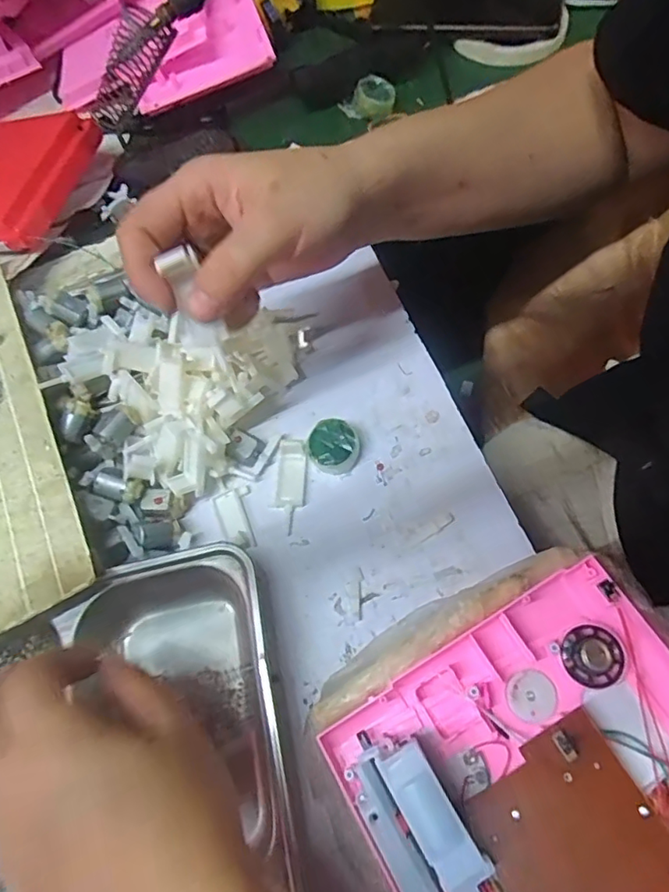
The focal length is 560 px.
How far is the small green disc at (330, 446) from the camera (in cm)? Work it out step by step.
Edge pixels: (335, 418), (335, 475)
Actual span: about 3.7 cm
Apparent span = 475 - 418 = 57 px
Distance = focal length * actual span / apparent span = 560 * 3.7 / 57 = 36.4 cm
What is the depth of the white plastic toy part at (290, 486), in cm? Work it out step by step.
Edge pixels: (294, 439), (288, 536)
Actual span: about 6.2 cm
Apparent span = sqrt((294 - 288)^2 + (536 - 439)^2) = 97 px
Distance = focal length * actual span / apparent span = 560 * 6.2 / 97 = 35.8 cm
